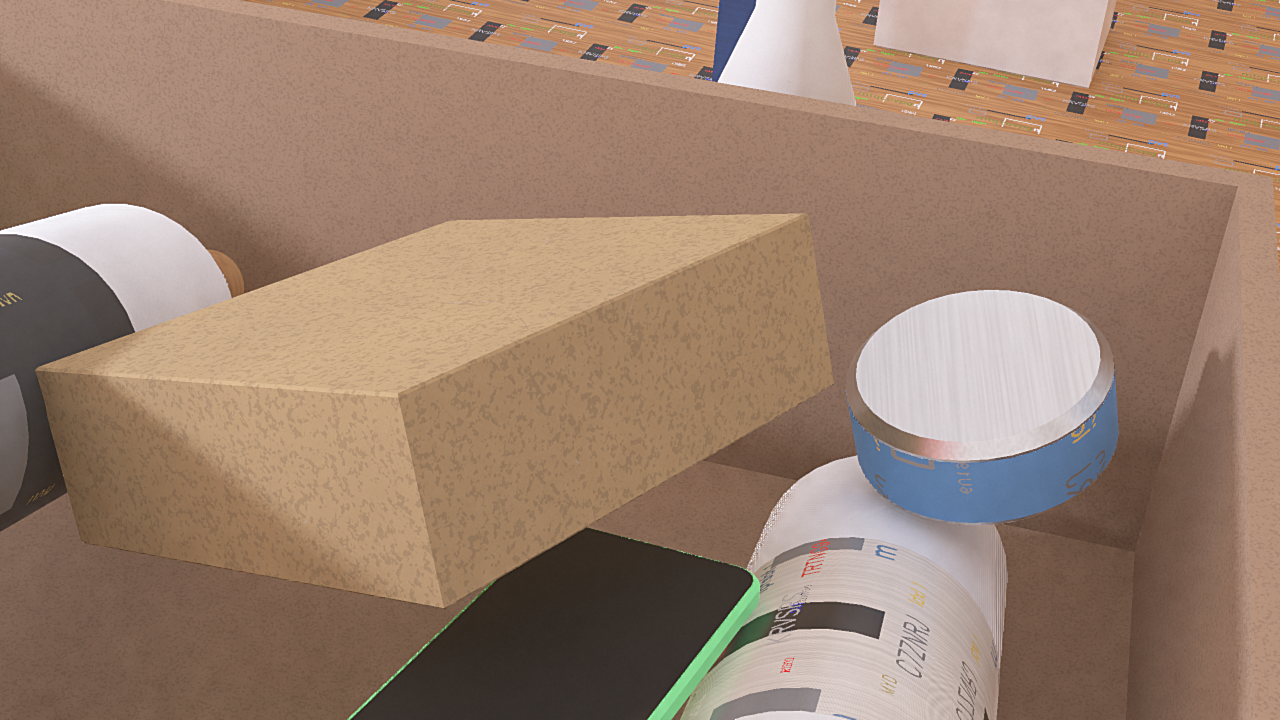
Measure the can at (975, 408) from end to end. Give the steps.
Physical span ≈ 8.2 cm
Edge pixels: (852, 429), (1115, 385)
Apparent span = sqrt((1115 - 852)^2 + (429 - 385)^2) = 267 px
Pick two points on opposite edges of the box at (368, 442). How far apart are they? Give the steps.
Physical span ≈ 23.1 cm
Edge pixels: (86, 543), (818, 282)
Apparent span = sqrt((818 - 86)^2 + (543 - 282)^2) = 777 px
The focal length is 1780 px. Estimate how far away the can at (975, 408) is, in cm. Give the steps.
Depth = focal length * physical span / apparent span = 1780 * 8.2 / 267 = 54.7 cm
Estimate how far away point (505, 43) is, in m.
3.08
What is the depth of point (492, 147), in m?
0.70
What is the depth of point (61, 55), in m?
0.73
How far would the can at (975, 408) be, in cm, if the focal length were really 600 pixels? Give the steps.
Depth = focal length * physical span / apparent span = 600 * 8.2 / 267 = 18.4 cm
